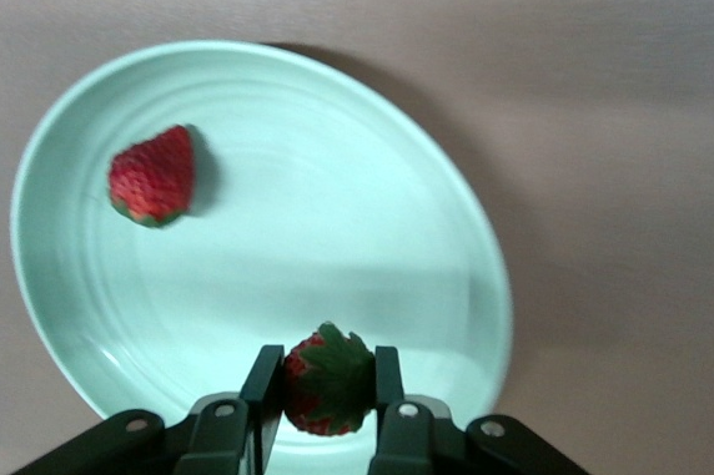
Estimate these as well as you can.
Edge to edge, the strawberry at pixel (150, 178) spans 32 mm.
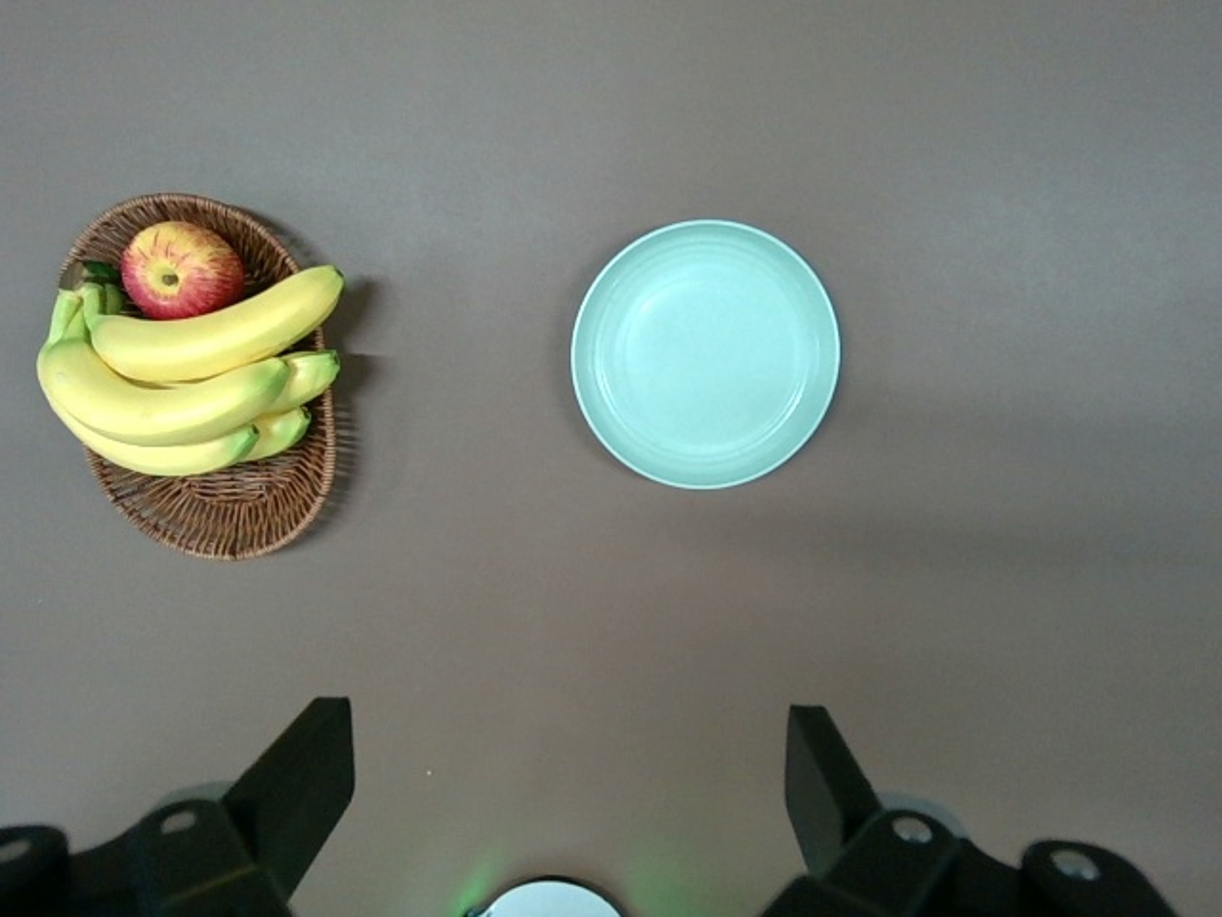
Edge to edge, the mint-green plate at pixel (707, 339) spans 202 mm.
